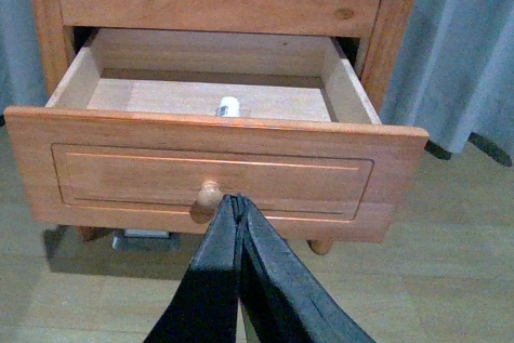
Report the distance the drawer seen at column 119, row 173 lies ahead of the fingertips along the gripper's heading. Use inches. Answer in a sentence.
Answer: The forward offset of the drawer seen at column 119, row 173 from the gripper's fingertips along the gripper's pointing direction is 9.7 in.
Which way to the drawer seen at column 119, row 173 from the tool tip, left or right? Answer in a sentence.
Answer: To bring the tool in line with the drawer seen at column 119, row 173, nudge it left.
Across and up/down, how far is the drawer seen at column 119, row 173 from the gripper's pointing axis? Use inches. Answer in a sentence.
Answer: In the gripper's frame, pointing the fingers straight at the drawer seen at column 119, row 173 calls for a shift of 3.0 in left and 6.9 in down.
